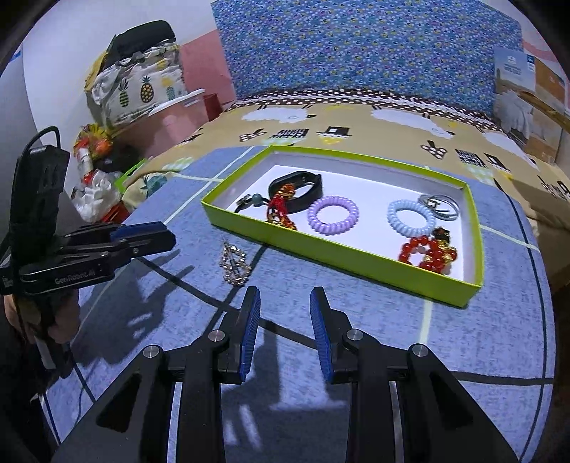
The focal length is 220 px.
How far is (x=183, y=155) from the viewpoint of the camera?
0.62 m

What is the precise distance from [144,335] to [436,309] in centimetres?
24.8

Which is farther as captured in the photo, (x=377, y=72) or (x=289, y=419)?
(x=377, y=72)

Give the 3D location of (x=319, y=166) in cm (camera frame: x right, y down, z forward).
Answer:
(5.0, -10.1, 29.1)

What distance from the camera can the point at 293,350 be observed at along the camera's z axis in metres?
0.14

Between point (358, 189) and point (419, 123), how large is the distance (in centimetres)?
68.8

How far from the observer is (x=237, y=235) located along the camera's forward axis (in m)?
0.23

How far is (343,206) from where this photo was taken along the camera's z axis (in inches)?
9.05

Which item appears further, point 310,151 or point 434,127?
point 434,127

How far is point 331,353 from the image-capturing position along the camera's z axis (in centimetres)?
7.2

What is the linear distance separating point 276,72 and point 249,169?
3.994ft

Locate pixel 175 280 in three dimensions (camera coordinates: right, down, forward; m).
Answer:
(-0.108, 0.041, 0.197)

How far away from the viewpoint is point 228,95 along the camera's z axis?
1256 millimetres

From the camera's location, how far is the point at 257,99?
3.597ft

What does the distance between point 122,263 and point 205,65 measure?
5.339ft

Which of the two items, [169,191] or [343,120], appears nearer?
[169,191]

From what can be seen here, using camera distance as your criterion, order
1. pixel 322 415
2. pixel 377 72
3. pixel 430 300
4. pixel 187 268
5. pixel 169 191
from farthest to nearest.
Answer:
pixel 377 72 > pixel 169 191 > pixel 187 268 > pixel 430 300 > pixel 322 415

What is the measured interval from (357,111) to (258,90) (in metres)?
0.79

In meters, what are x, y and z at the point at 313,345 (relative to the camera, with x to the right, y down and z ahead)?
(0.021, 0.074, 0.138)

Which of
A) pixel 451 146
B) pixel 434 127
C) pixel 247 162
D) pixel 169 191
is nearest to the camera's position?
pixel 247 162

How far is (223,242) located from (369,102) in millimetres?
1037

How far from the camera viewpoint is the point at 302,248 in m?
0.18

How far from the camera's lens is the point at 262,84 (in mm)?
1153
